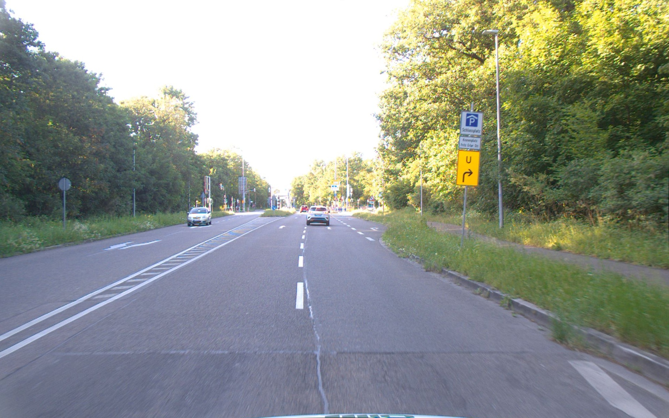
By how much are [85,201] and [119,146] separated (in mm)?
8108

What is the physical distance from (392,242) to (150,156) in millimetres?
51120

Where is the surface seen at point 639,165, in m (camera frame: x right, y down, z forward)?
(8.15, -1.05, 15.33)

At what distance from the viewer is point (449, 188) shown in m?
46.7

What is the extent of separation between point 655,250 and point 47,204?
40.6m

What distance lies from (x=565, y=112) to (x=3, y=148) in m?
32.4

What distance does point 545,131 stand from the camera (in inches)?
929

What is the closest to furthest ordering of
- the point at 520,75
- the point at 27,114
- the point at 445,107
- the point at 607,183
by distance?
the point at 607,183 < the point at 520,75 < the point at 445,107 < the point at 27,114

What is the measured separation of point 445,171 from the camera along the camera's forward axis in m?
47.0

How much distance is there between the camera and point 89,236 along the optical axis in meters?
28.6

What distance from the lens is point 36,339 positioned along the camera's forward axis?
6.21 metres

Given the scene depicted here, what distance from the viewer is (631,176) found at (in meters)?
16.2

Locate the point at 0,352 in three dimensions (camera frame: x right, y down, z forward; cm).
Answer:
(-345, 142, 572)

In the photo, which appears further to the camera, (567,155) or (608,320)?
(567,155)

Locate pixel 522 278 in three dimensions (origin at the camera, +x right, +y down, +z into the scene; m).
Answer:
(3.05, 1.16, 9.39)

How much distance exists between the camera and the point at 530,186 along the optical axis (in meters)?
22.5

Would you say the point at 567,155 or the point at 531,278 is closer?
the point at 531,278

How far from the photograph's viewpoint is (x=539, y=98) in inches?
974

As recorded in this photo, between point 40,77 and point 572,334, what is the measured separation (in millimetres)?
40768

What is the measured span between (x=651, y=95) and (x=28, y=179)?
35.6m

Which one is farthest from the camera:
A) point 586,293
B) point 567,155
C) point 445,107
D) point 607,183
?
point 445,107

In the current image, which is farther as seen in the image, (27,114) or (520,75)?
(27,114)

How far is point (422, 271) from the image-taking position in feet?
45.2
